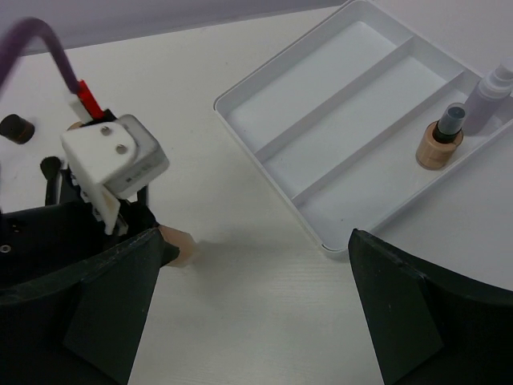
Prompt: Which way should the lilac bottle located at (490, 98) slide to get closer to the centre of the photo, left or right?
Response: Left.

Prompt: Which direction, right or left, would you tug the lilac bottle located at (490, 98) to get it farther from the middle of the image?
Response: Right.

